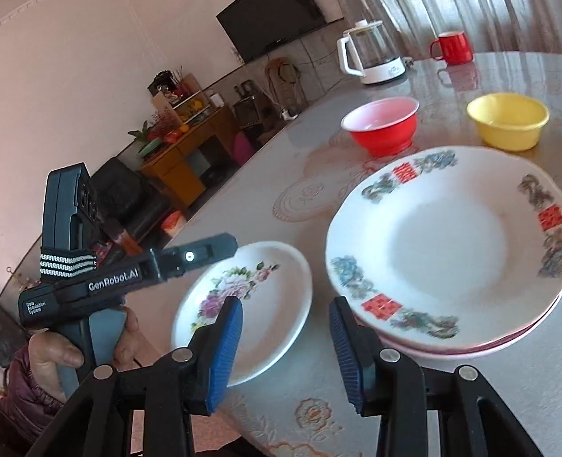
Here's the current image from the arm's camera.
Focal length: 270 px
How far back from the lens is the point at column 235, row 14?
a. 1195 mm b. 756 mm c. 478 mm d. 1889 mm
d. 1889 mm
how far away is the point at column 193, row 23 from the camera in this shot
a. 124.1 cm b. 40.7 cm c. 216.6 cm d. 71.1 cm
c. 216.6 cm
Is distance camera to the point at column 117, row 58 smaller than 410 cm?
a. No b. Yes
b. Yes
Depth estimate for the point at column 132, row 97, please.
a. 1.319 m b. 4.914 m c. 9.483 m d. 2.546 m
d. 2.546 m
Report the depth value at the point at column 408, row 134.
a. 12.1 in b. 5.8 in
a. 12.1 in
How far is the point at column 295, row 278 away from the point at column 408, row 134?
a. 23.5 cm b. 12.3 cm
a. 23.5 cm
